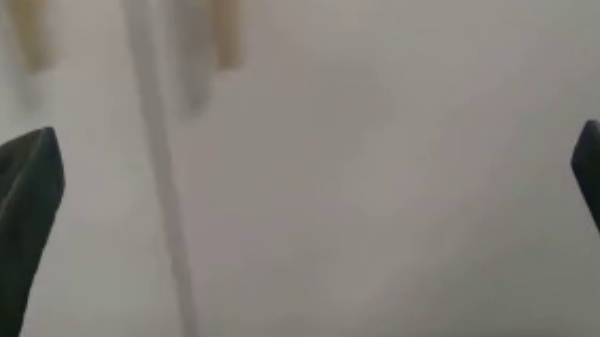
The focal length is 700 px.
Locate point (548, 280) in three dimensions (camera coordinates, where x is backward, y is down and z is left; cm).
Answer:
(-44.3, 7.2, -15.9)

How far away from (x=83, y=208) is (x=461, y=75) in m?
0.21

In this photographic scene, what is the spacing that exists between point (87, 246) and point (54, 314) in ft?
0.25

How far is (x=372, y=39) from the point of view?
30.1 centimetres

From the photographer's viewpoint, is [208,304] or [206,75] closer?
[206,75]

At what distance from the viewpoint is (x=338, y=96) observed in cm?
32.1

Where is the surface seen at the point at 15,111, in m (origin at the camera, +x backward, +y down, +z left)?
(-0.314, -0.027, 0.132)

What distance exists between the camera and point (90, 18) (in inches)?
11.13

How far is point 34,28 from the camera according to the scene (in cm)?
28.3

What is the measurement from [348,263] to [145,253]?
4.76 inches

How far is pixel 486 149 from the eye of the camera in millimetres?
354

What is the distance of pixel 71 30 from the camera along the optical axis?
28.6 cm

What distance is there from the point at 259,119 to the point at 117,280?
0.501 feet

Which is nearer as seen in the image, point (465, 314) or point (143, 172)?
point (143, 172)

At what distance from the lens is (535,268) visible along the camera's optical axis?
0.43 metres

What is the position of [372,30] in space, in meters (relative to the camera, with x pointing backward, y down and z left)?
(-0.297, -0.059, -0.031)

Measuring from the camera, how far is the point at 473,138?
348mm

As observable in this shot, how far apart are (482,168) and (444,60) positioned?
7.7 cm

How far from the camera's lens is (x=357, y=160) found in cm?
35.3

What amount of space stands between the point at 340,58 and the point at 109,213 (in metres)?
0.15
